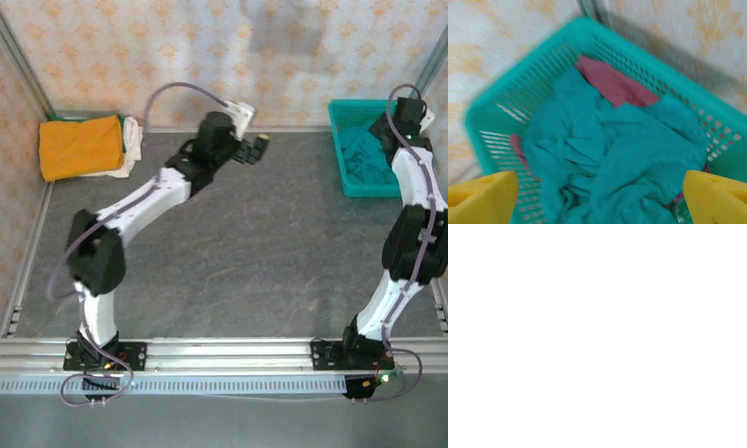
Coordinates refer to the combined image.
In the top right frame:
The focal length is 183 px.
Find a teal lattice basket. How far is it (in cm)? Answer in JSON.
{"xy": [532, 89], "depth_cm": 32.6}
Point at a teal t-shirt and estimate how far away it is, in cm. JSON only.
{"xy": [625, 159], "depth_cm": 23.4}
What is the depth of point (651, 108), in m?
0.259
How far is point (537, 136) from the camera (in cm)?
30.8
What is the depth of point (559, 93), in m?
0.351
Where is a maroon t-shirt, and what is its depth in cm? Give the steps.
Pixel: (611, 84)
Edge pixels: (606, 98), (622, 73)
Span in the image = √((622 − 606)² + (98 − 73)²) = 30 px
Real span ≈ 4.8 cm
Depth = focal length × real span / span in the image = 183 × 4.8 / 30 = 29.3 cm
